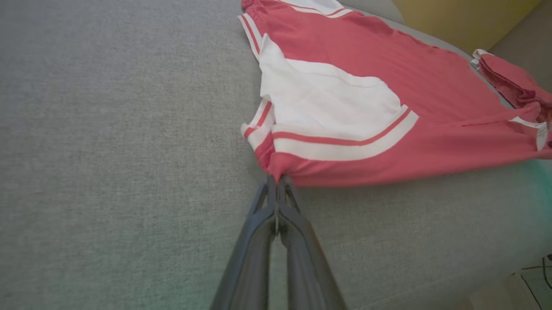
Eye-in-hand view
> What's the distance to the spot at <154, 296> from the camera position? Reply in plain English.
3.8 inches.
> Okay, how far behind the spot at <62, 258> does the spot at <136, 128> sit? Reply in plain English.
Something like 1.4 inches.
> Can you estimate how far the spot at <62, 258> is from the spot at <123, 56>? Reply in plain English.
Best guess: 5.4 inches.
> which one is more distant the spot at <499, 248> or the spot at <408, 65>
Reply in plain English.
It's the spot at <408, 65>.
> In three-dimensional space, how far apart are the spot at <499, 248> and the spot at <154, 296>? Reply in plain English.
About 11.3 inches.
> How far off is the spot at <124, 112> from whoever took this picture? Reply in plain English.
5.1 inches from the camera.
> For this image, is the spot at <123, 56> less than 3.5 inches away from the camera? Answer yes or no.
No
